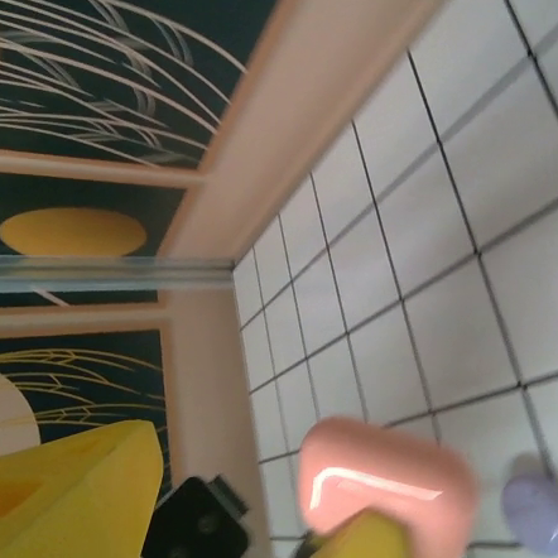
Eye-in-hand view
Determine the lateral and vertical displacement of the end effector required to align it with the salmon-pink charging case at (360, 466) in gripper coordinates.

left 0.1 cm; down 5.4 cm

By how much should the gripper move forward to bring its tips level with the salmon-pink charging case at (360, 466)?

4.2 cm

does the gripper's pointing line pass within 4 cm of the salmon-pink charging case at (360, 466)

nope

